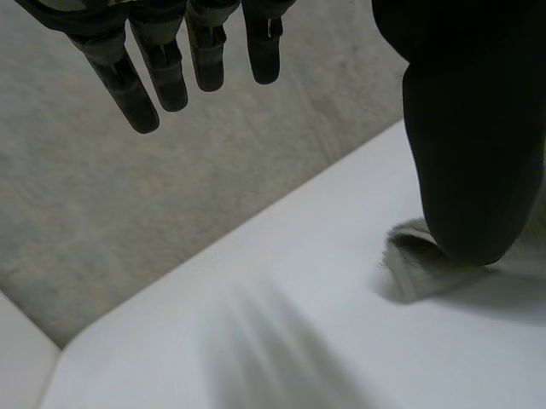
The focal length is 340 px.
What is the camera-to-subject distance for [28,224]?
0.486 m

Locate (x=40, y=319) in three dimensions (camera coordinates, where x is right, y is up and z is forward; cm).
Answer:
(-36.1, -17.3, 51.3)

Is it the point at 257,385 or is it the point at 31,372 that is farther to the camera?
the point at 31,372

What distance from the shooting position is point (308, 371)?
0.252 m

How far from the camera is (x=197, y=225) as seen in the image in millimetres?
574

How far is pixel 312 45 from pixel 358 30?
100 mm

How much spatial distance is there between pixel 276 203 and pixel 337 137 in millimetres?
174

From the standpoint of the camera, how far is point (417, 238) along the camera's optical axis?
0.797 ft

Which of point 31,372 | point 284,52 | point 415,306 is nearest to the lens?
point 415,306

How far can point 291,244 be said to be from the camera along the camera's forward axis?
0.443 meters

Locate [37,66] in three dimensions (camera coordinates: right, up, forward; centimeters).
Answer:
(-32.5, 19.3, 45.5)

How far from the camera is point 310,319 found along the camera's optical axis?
300mm

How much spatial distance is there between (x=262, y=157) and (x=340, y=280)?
1.066 ft

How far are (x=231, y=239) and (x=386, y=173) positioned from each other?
26.9cm

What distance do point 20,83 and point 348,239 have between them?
1.585 feet

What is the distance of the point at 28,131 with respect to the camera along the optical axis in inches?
18.34

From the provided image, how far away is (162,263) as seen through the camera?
0.564 m

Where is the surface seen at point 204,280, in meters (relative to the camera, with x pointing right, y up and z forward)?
(-0.100, -0.105, 0.480)

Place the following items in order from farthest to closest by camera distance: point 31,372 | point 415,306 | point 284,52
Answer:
point 284,52
point 31,372
point 415,306

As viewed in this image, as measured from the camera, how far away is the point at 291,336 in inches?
11.54

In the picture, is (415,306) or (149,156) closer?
(415,306)

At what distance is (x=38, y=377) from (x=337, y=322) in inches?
16.38

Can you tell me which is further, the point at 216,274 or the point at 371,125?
the point at 371,125
